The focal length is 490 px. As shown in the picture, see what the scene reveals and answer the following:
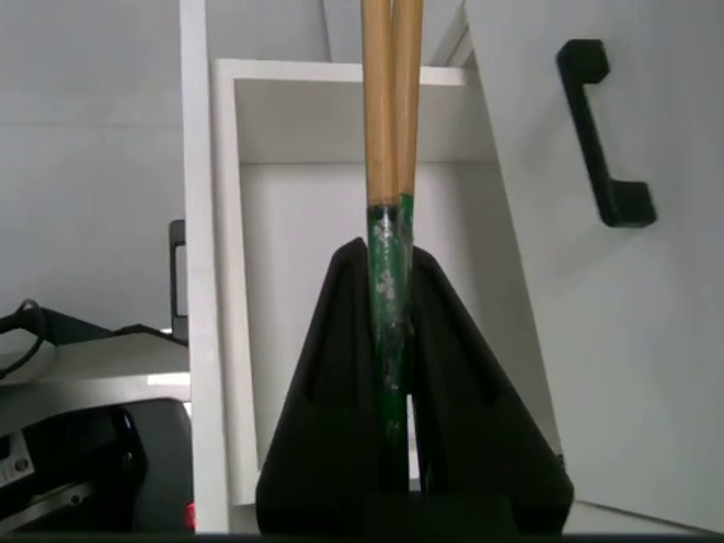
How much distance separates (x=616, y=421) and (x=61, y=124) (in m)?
0.931

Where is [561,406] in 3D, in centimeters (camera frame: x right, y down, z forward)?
(12.7, 8.7, 31.4)

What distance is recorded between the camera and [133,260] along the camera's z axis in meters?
0.788

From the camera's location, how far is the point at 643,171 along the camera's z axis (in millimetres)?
243

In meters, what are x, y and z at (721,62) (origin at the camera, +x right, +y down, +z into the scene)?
(0.147, -0.085, 0.202)

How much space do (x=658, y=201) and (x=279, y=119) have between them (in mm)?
318

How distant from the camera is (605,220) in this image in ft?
0.797

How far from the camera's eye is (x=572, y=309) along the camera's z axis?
0.299 metres

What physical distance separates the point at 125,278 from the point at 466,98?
606mm

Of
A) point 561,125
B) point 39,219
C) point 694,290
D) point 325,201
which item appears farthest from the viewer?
point 39,219

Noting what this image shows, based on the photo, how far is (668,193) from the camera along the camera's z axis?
23.0 centimetres

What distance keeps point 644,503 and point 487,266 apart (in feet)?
0.984

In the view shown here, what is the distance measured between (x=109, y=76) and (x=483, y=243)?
752 millimetres

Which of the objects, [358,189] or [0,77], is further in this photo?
[0,77]

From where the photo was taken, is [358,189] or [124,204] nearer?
[358,189]

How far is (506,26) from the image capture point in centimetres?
35.4

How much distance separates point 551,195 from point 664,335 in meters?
0.114

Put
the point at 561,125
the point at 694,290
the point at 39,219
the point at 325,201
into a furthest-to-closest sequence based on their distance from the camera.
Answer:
the point at 39,219 > the point at 325,201 > the point at 561,125 > the point at 694,290

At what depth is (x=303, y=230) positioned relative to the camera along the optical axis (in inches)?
19.70

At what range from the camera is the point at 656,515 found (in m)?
0.244

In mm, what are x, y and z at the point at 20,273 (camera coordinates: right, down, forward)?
(-540, 4, 752)

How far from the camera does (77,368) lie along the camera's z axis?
53.7 cm
